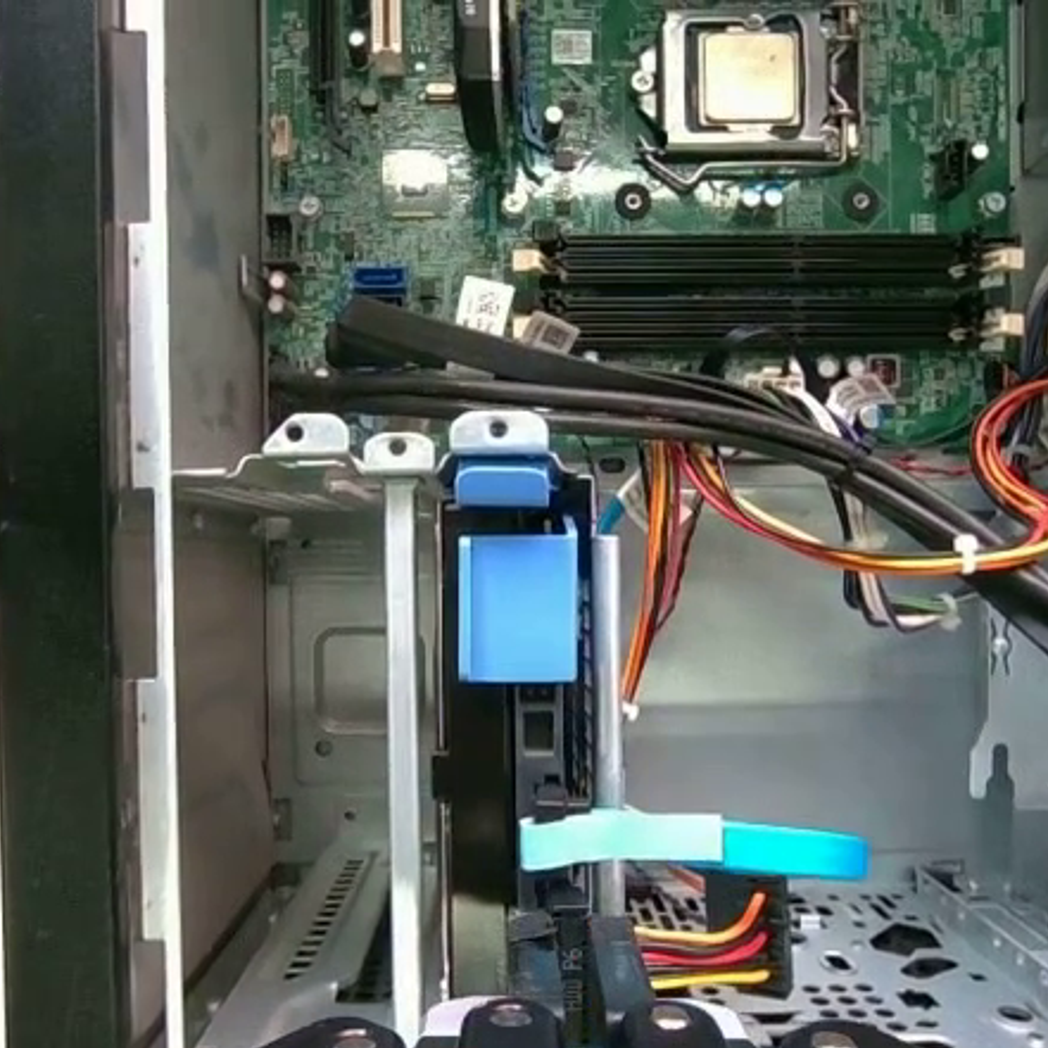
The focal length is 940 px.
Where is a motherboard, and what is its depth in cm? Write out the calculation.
Position in the image: (666, 177)
Opposite edges: (267, 223), (1011, 223)
Size in pixels = 1011 - 267 = 744 px
True size ≈ 24.4 cm
Distance = focal length · true size / size in pixels = 940 · 24.4 / 744 = 30.8 cm
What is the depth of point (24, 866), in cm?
15.1
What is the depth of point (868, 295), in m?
0.303
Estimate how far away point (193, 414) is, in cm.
23.8
